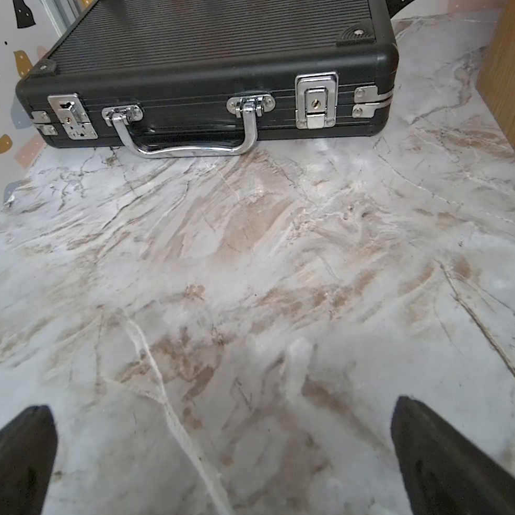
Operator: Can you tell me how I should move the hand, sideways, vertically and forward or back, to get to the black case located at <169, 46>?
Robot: Left by 45mm, up by 77mm and forward by 254mm
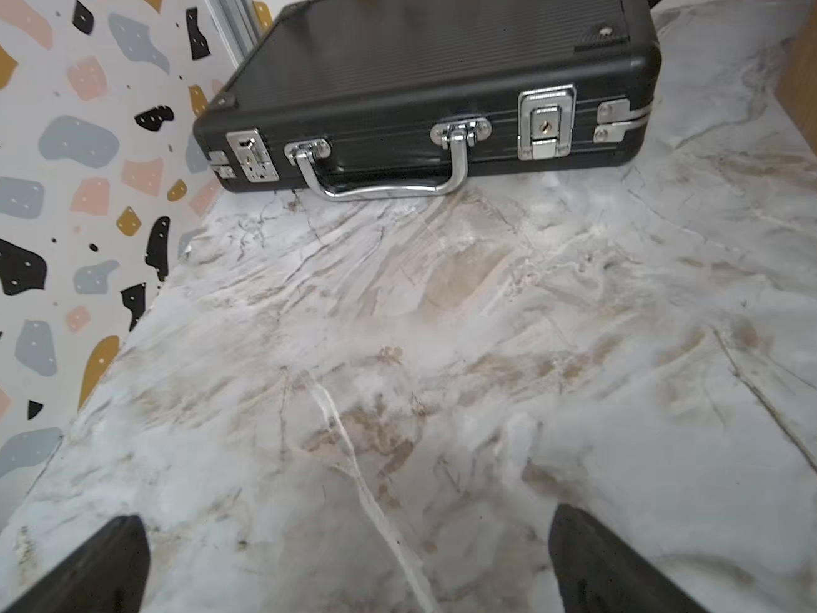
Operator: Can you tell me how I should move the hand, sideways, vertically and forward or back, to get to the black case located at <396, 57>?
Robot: Right by 32mm, up by 94mm and forward by 263mm
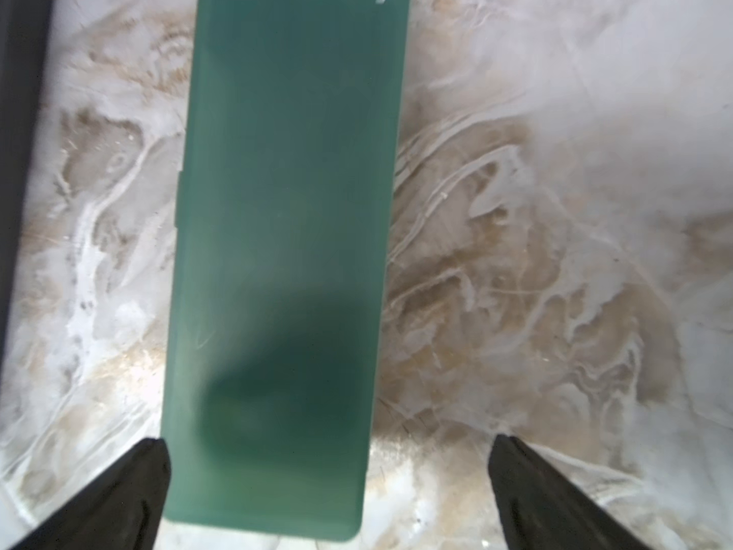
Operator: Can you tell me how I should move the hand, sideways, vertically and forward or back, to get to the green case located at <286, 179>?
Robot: Left by 15mm, up by 60mm and forward by 45mm
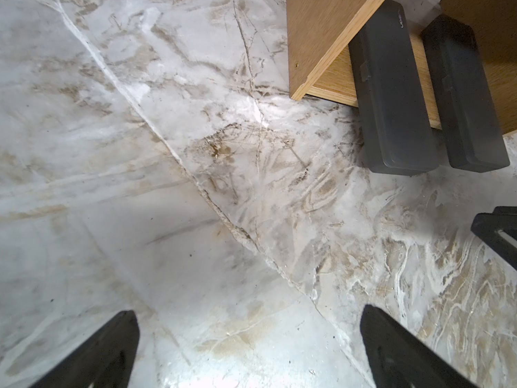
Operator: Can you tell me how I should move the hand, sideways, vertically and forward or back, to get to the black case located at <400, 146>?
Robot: Right by 145mm, up by 20mm and forward by 156mm
